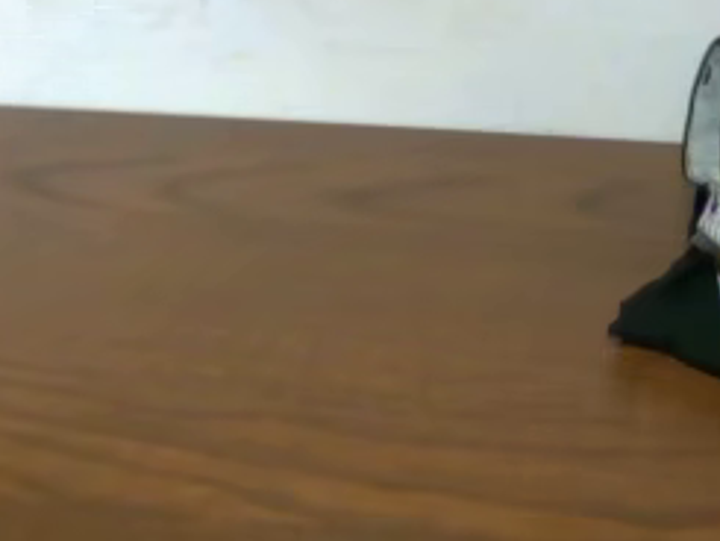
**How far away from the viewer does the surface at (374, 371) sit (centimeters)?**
The depth is 41 centimeters.

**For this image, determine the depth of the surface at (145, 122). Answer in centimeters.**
That's 66 centimeters.

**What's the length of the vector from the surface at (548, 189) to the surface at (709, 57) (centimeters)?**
Just about 12 centimeters.

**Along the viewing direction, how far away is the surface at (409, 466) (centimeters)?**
I'd estimate 36 centimeters.

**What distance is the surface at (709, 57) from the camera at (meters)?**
0.48 meters or so.

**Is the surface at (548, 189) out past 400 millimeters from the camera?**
Yes.

